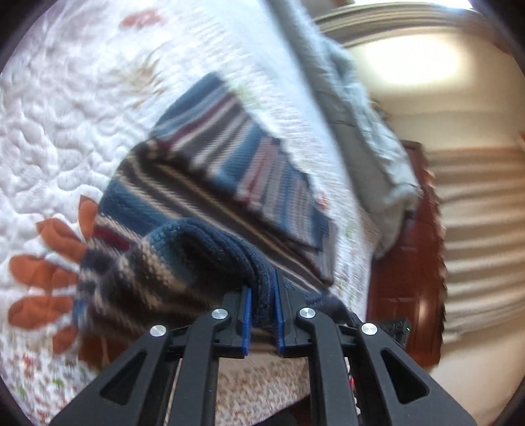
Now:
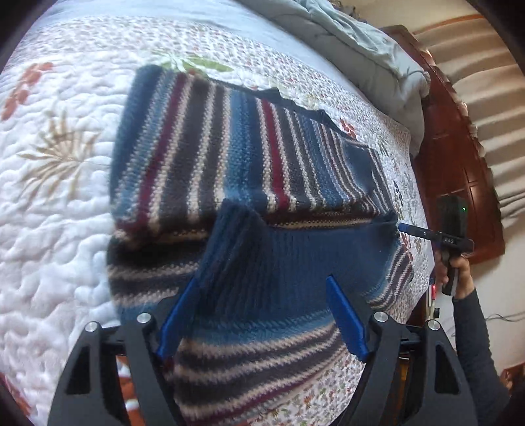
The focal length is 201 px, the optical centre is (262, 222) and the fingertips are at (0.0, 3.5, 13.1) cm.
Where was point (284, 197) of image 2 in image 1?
[248, 198]
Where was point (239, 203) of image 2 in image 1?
[218, 181]
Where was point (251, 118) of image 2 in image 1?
[254, 144]
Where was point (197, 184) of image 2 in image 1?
[204, 154]
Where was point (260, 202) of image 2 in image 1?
[231, 189]
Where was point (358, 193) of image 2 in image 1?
[304, 240]
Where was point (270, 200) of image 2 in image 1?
[239, 193]
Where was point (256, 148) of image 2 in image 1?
[248, 162]
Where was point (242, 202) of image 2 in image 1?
[221, 181]
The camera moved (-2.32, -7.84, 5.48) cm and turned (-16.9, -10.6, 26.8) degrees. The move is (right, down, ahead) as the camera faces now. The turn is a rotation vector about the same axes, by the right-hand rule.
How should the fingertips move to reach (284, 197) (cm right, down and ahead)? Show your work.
Match in image 1: (248, 198)
Lens distortion: small
With the camera's turn undone = (248, 198) rotated by (16.9, 10.6, -26.8) degrees = (260, 137)
Parallax in y = 137 - 197 = -60 px
Pixels from centre = 137 - 222 = -85 px
Depth = (focal length * move down - pixels from centre * move ahead) / parallax = (201 * (-7.84) - (-85) * 5.48) / (-60) = (-1575.84 - (-465.8)) / (-60) = -1110.04 / (-60) = 18.5 cm
Right of the camera = (x - centre x) * depth / focal length = (284 - 262) * 18.5 / 201 = 2.0 cm
Down from the camera = (y - centre y) * depth / focal length = (197 - 222) * 18.5 / 201 = -2.3 cm
From the fingertips = (right, down, depth) - fingertips = (2.0, -2.3, 18.5) - (0.0, 3.5, 13.1) = (2.0, -5.8, 5.4) cm
Would the fingertips close on that exact spot? no
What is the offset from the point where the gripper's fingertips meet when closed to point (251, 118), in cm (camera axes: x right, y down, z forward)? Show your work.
Match in image 1: (254, 144)
Lens distortion: too large to triangulate
Depth by eye ~ 19.5 cm
Right of the camera ~ -1.2 cm
Down from the camera ~ -11.2 cm
From the fingertips = (right, down, depth) - fingertips = (-1.2, -11.2, 19.5) - (0.0, 3.5, 13.1) = (-1.2, -14.7, 6.4) cm
Would the fingertips close on that exact spot? no
